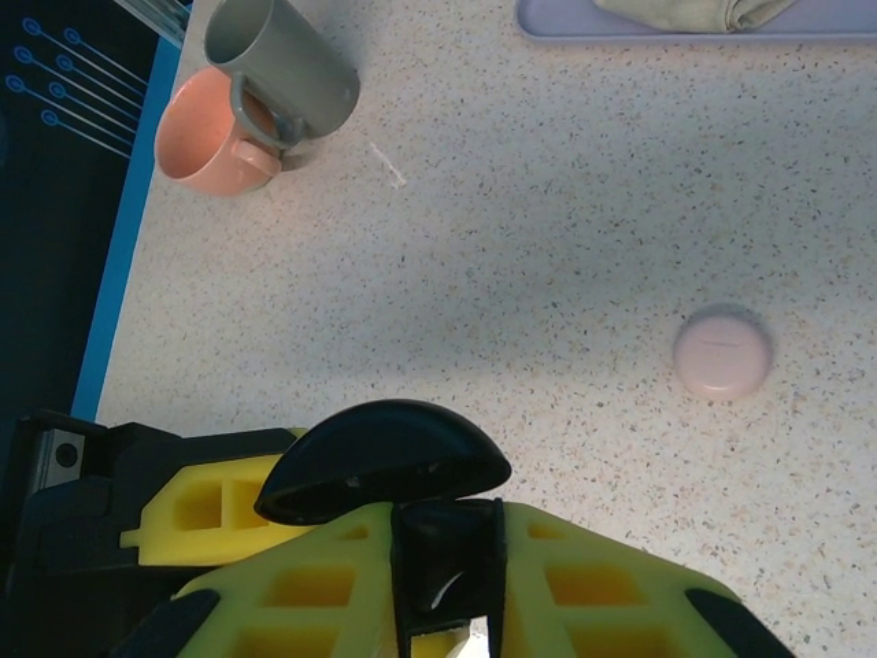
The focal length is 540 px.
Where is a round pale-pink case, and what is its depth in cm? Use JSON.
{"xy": [721, 352], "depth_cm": 29.3}
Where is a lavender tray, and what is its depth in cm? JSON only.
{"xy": [548, 25], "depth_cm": 41.7}
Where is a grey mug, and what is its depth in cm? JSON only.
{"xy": [281, 62], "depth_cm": 43.4}
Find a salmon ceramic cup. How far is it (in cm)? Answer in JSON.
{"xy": [206, 137], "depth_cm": 54.3}
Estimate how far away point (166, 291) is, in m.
0.591
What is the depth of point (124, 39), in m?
0.712
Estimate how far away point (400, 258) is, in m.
0.440
